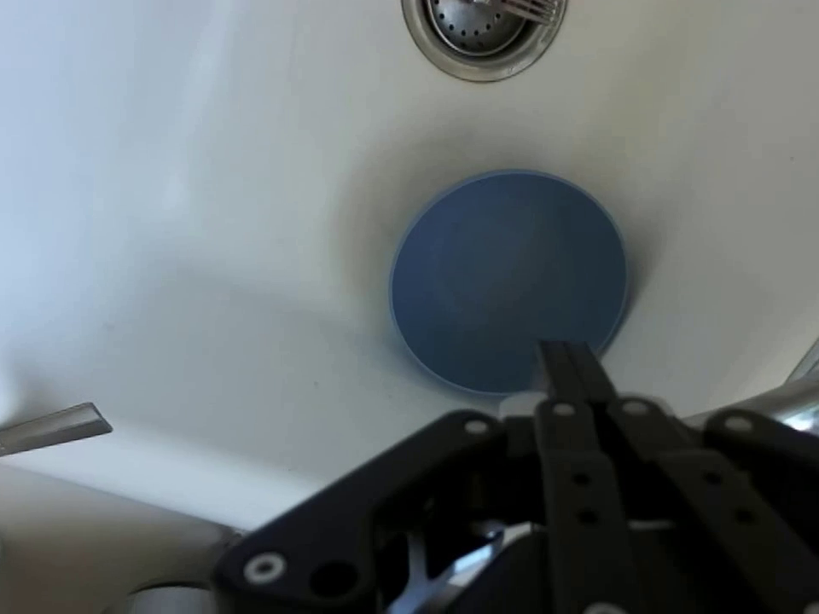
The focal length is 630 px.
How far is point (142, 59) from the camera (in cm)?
39.5
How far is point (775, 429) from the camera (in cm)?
11.9
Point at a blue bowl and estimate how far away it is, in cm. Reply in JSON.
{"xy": [510, 276], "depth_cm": 49.1}
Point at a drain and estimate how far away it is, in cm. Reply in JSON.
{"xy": [474, 31], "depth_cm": 43.7}
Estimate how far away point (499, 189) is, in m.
0.434
